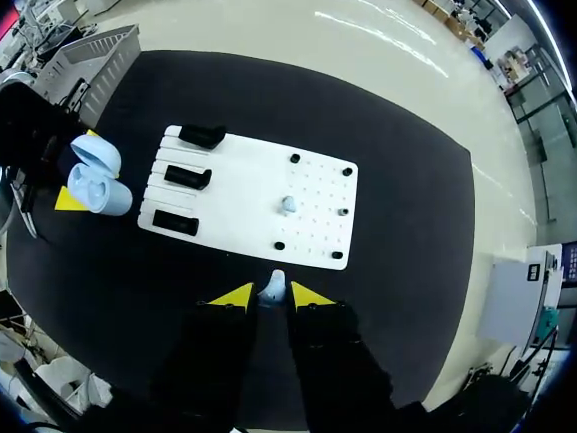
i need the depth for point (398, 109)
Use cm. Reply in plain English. Seen from the camera, point (398, 109) lies at a depth of 35.8 centimeters.
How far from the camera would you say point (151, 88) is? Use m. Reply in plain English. Point (151, 88) has a depth from the camera of 0.266 meters.
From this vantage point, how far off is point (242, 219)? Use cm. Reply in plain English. Point (242, 219) appears at a camera distance of 26.7 centimeters.
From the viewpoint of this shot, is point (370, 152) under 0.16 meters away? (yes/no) no
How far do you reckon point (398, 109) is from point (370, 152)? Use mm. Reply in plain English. The vector from point (398, 109) to point (370, 152) has a length of 152 millimeters.
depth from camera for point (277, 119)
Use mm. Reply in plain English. In this image, the depth of point (277, 119) is roughly 301 millimeters.
